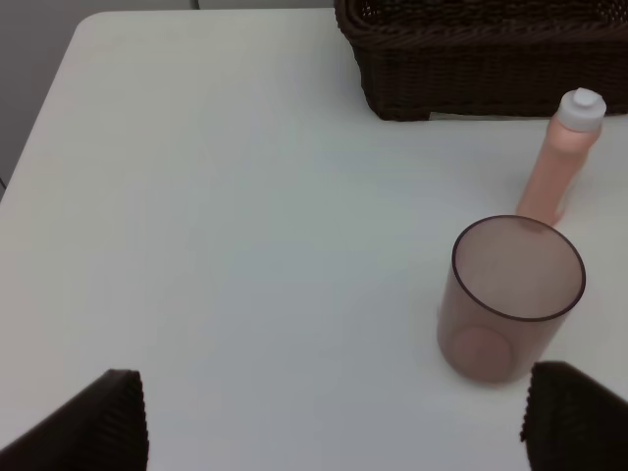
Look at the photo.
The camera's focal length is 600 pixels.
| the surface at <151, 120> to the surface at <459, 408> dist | 376 mm. |
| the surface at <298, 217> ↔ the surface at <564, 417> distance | 383 mm. |
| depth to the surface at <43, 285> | 444 mm. |
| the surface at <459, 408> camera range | 373 mm. |
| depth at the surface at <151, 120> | 564 mm. |
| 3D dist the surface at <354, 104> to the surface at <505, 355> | 302 mm. |
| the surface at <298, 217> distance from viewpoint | 479 mm. |
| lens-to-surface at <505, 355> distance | 346 mm. |
